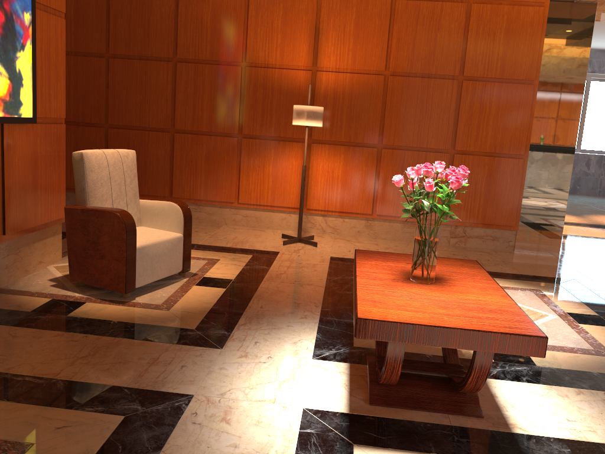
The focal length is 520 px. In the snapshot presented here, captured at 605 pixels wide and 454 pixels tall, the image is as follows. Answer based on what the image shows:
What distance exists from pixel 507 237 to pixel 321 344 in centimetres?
367

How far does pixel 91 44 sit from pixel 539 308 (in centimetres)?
539

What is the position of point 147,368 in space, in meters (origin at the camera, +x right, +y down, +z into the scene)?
(-0.78, 0.81, 2.62)

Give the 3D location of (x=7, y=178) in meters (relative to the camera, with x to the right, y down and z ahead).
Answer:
(-1.98, -0.19, 3.52)

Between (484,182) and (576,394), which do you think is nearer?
(576,394)

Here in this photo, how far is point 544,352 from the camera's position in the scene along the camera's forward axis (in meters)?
1.98

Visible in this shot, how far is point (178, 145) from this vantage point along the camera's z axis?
6104 mm

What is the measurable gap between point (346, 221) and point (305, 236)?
2.13 ft

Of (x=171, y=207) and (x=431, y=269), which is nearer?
(x=431, y=269)

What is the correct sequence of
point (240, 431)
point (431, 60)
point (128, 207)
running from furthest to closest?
point (431, 60), point (128, 207), point (240, 431)

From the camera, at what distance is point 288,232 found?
6.12 meters

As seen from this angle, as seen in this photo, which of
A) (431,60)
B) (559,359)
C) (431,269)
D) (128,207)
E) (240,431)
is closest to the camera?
(240,431)

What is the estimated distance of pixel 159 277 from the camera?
384 centimetres

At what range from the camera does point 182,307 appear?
11.4 ft

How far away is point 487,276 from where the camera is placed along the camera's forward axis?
277 centimetres

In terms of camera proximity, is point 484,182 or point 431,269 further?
point 484,182

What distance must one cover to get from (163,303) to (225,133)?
2.93 m

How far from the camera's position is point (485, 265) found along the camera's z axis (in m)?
5.21

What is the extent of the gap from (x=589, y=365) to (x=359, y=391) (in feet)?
4.83

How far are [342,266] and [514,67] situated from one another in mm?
2913

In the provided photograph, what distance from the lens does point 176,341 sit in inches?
116

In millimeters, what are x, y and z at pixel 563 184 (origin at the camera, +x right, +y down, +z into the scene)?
(2890, -242, 5787)

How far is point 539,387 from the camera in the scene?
8.91 feet
